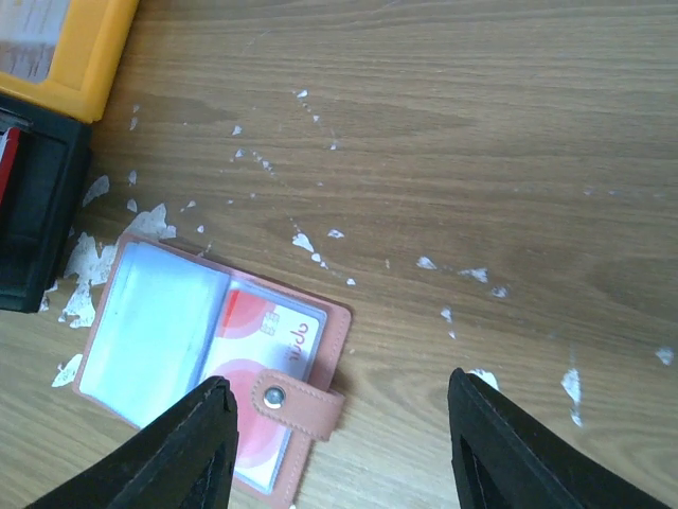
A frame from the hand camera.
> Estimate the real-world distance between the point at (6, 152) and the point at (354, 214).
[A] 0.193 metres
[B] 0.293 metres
A
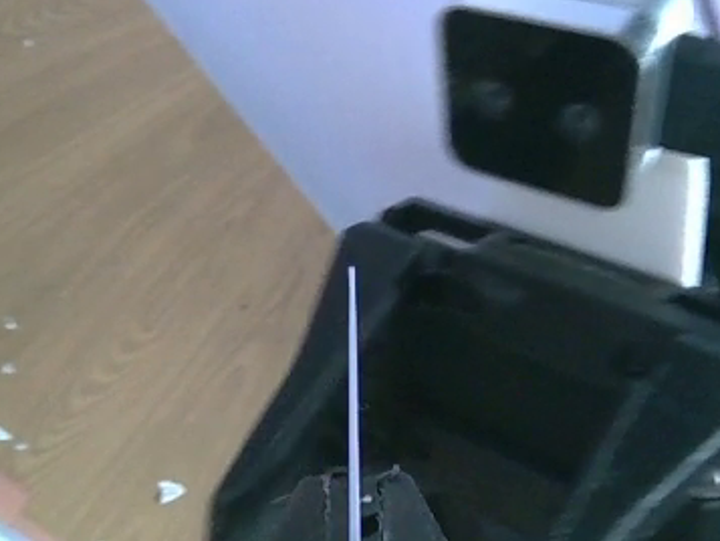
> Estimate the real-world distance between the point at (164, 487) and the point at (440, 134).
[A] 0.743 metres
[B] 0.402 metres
B
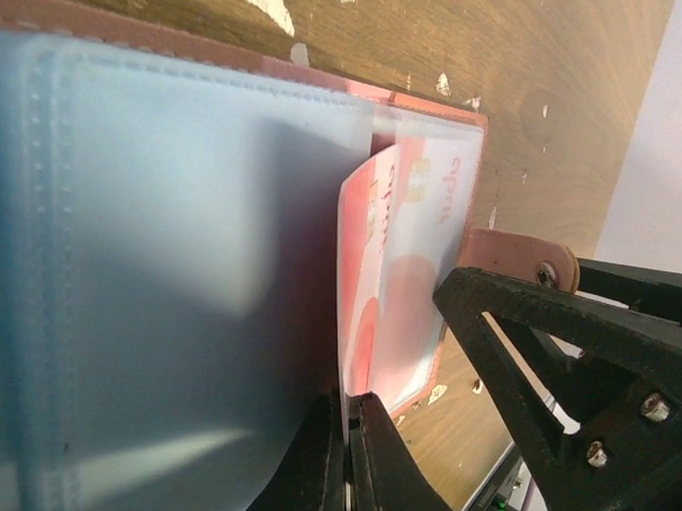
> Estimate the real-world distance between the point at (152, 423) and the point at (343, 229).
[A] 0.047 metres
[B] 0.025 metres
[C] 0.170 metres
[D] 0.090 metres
A
